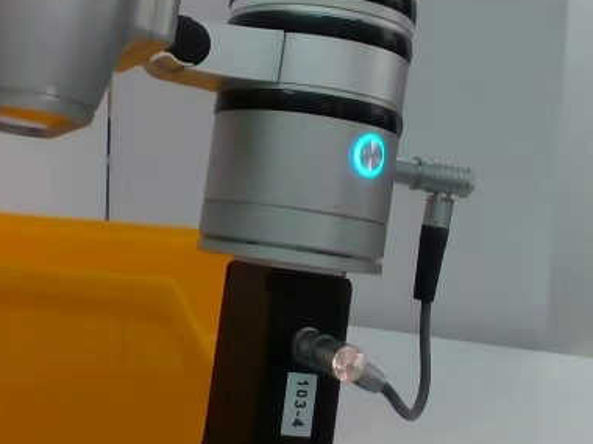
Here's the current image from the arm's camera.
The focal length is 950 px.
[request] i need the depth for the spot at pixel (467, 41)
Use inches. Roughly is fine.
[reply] 31 inches
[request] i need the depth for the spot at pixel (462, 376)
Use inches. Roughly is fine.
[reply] 28 inches
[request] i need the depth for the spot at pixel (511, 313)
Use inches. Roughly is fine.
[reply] 32 inches
